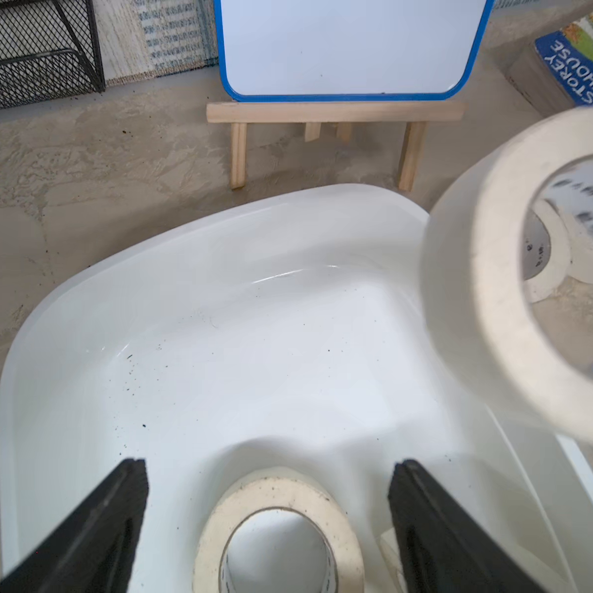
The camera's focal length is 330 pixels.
my fingertips and the flat-lying roll at 274,492, less than 8.9 inches apart?
Yep

